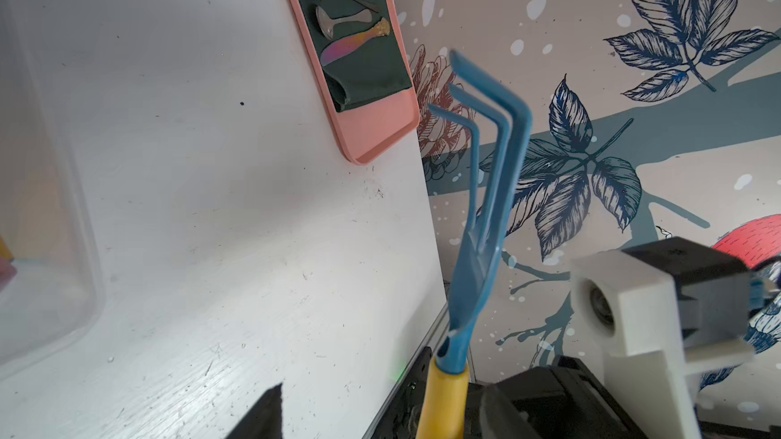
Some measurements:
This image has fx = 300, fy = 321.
The off-center distance of the storage box at (x=63, y=291) from the gripper centerline is 190 mm to the left.
As far as I can tell, the storage box at (x=63, y=291) is 179 mm from the camera.
